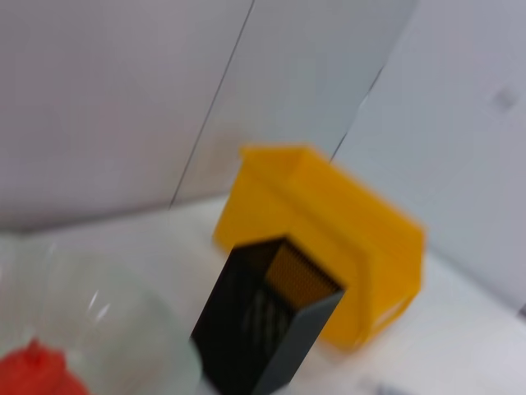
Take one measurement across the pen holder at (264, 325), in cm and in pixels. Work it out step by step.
Actual size ≈ 9.4 cm
Edge pixels: (212, 290), (308, 350)
Apparent size = √((308 - 212)² + (350 - 290)²) = 113 px
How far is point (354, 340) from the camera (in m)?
0.473
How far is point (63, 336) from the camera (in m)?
0.363
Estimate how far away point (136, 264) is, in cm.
48.9
